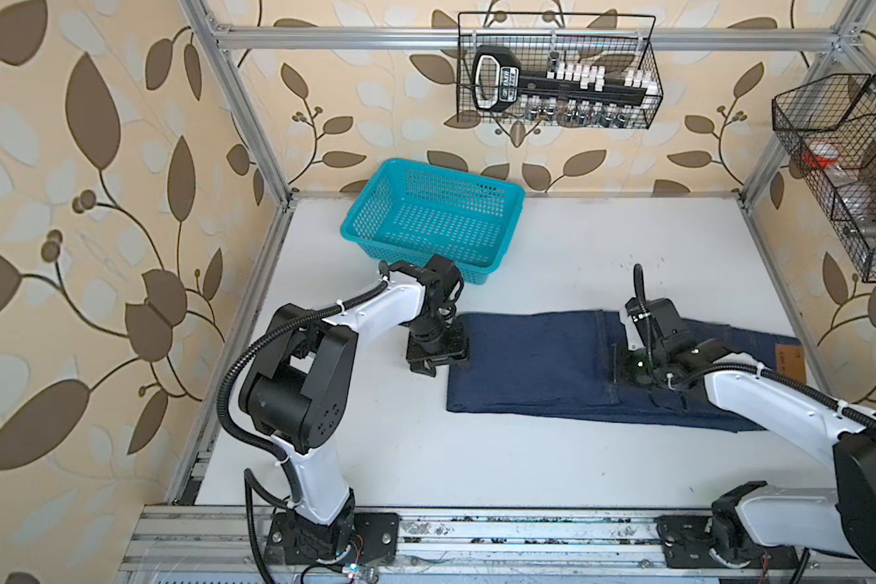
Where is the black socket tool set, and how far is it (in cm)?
(558, 92), 86.0 cm
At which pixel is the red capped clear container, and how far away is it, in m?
(823, 154), 0.823 m
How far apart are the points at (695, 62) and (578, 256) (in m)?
0.467
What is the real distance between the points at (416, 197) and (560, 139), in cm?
37.1
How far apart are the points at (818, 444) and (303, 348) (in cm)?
54.0
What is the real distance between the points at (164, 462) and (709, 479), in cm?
93.0
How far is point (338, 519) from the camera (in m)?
0.658
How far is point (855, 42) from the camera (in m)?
0.903
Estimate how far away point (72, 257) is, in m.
0.646
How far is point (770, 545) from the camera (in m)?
0.615
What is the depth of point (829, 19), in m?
0.917
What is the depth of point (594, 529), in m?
0.770
